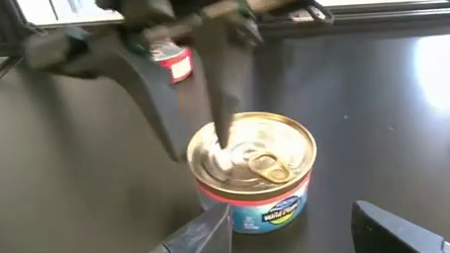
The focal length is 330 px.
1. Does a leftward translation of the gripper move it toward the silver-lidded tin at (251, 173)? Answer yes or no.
Yes.
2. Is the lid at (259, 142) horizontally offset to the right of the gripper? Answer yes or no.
No.
